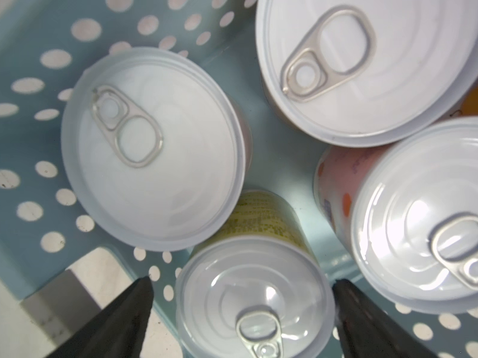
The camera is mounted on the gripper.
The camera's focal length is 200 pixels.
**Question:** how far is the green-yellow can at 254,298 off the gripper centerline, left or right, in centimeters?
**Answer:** Right by 0.5 cm

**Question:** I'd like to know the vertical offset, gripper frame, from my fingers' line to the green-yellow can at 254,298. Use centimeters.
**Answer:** Down by 0.1 cm

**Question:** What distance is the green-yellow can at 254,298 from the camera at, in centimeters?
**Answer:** About 9.3 cm

